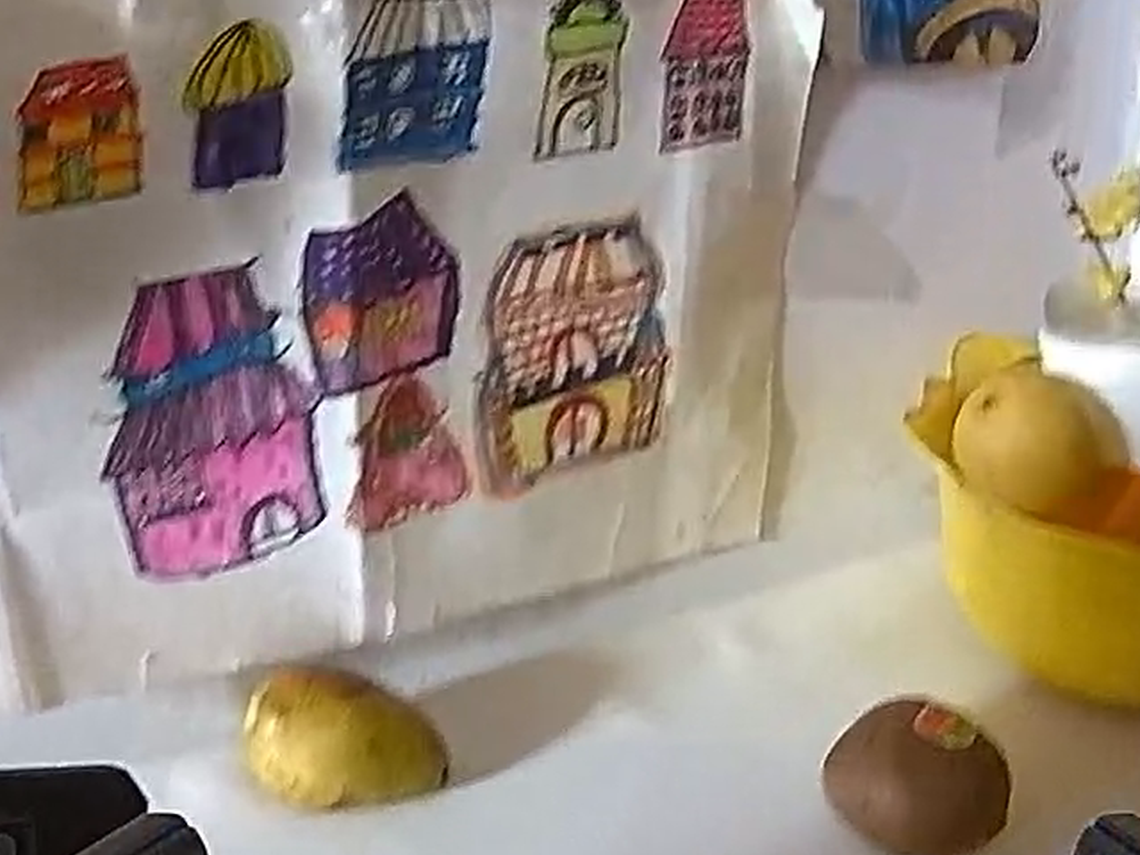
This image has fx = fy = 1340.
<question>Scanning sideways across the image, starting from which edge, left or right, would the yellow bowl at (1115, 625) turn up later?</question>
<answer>left</answer>
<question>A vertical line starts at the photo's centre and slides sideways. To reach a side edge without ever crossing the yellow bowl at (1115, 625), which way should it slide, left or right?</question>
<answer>left</answer>
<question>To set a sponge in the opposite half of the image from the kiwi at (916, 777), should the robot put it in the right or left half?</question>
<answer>left</answer>
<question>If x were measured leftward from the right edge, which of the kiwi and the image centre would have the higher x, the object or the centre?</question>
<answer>the centre</answer>
